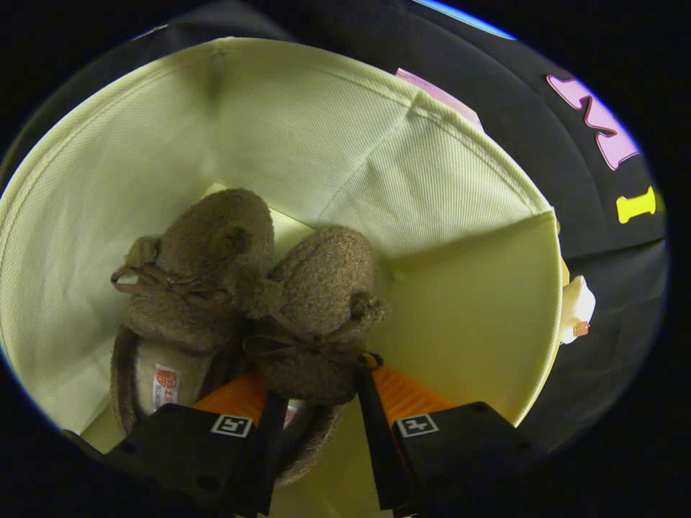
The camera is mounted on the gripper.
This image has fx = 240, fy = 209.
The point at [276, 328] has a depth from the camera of 10.9 cm.
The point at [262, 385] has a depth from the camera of 9.3 cm.
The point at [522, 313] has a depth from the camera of 9.3 cm.
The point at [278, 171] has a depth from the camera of 14.0 cm.
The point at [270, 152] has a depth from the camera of 12.5 cm.
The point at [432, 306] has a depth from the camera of 15.7 cm.
